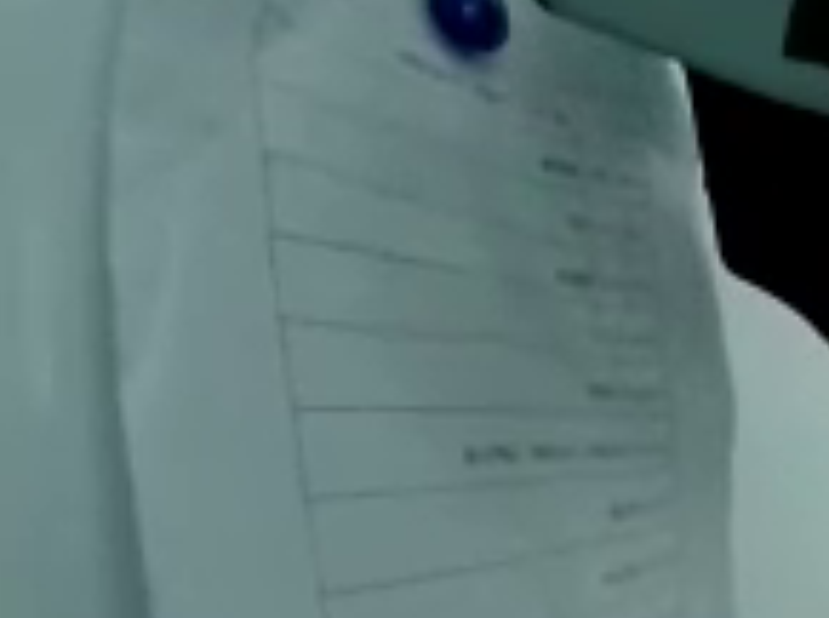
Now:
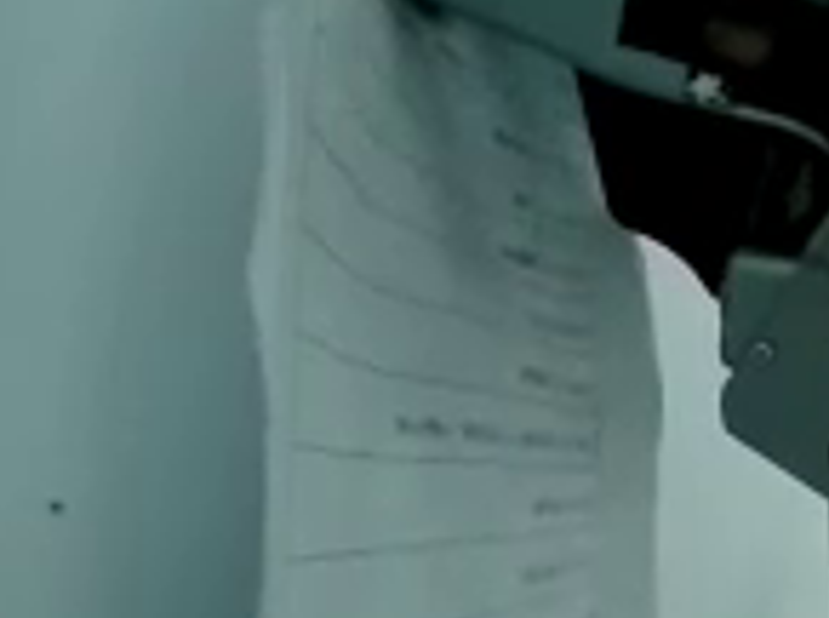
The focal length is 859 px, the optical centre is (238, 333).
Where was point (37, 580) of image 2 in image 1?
[142, 583]
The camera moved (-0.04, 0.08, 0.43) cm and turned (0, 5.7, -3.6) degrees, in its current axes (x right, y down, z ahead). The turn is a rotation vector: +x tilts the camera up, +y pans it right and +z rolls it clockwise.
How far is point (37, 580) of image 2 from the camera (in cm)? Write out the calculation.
Match in image 1: (142, 583)
Lens distortion: too large to triangulate
Depth ≈ 10.7 cm
